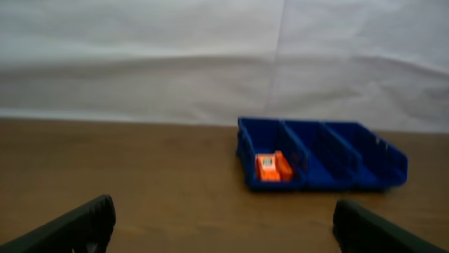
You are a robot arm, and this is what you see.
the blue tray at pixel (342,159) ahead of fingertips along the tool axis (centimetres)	30.7
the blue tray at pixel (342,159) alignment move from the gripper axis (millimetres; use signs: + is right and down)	[217, 177]
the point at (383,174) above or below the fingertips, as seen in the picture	above
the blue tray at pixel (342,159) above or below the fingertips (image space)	above
